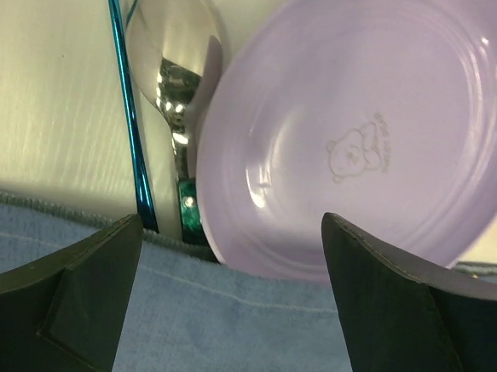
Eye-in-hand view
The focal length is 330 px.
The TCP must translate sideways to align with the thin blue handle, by 4.6 cm to the left.
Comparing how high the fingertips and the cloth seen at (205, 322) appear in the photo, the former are higher.
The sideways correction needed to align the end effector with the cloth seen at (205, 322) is 1.6 cm to the left.
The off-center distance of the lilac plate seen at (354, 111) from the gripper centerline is 6.9 cm to the right.
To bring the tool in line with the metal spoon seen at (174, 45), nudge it left.
